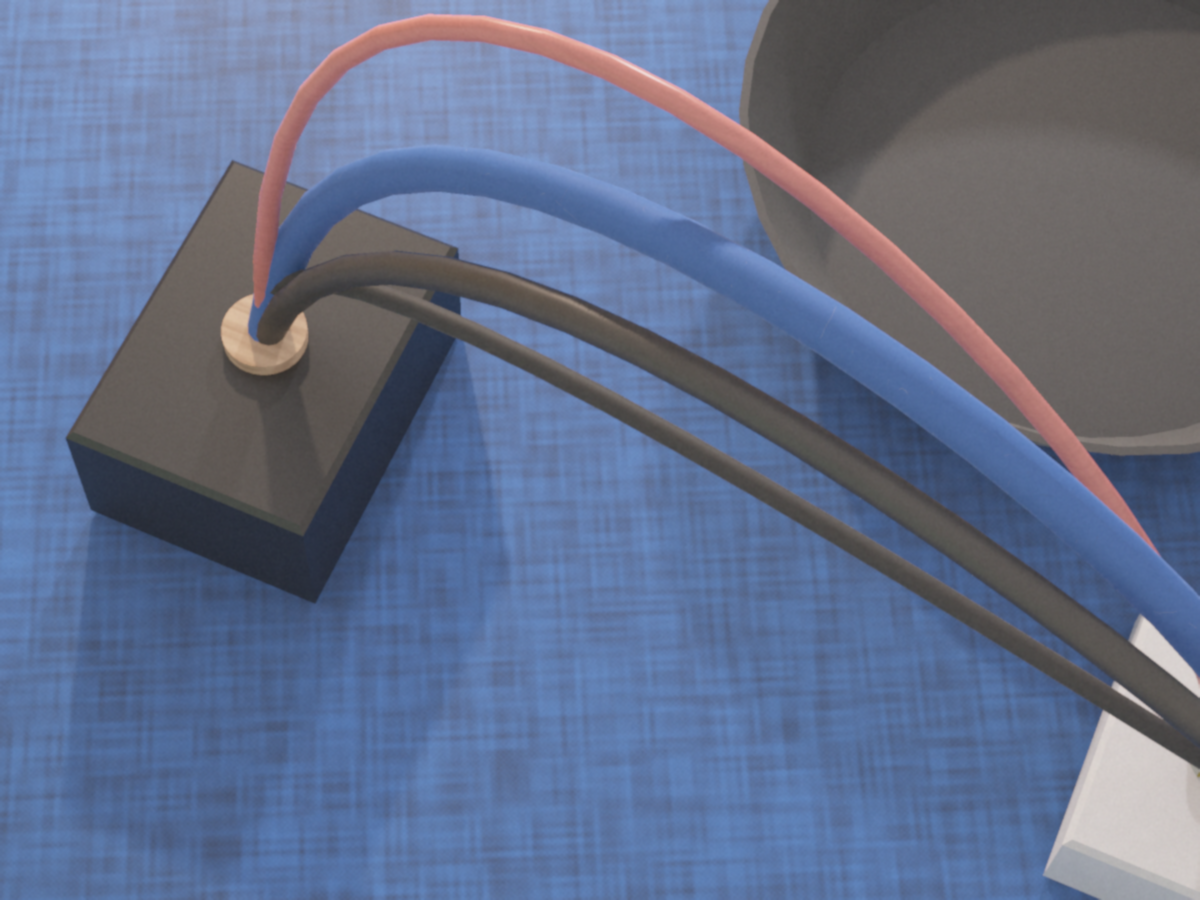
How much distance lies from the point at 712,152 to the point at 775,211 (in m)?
0.06

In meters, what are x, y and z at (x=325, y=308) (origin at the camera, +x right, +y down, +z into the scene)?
(-0.085, -0.044, 0.779)

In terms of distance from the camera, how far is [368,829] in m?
0.76

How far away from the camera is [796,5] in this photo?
0.86m

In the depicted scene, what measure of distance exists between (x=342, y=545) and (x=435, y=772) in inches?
3.14

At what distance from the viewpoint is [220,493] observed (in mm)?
750

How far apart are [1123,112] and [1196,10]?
53 mm

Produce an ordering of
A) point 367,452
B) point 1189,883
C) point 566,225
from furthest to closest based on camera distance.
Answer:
1. point 566,225
2. point 367,452
3. point 1189,883

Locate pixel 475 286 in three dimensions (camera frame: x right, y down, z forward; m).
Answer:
(-0.031, -0.041, 0.635)

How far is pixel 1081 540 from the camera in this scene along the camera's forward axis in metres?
0.56

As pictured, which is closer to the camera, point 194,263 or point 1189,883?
point 1189,883

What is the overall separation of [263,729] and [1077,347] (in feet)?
0.97

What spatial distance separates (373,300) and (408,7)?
210 millimetres

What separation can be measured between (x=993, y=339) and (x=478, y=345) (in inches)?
8.34

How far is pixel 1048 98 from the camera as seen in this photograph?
88.4cm

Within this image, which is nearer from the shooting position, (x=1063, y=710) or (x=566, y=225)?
(x=1063, y=710)

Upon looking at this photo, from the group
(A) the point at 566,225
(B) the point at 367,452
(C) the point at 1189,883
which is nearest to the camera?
(C) the point at 1189,883

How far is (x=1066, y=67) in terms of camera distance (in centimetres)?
89.0

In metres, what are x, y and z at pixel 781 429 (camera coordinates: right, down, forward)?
(0.041, -0.005, 0.576)

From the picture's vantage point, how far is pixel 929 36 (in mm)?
895

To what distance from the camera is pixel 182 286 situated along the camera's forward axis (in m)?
0.78

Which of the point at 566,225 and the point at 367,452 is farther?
the point at 566,225

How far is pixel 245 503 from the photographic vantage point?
74.9cm
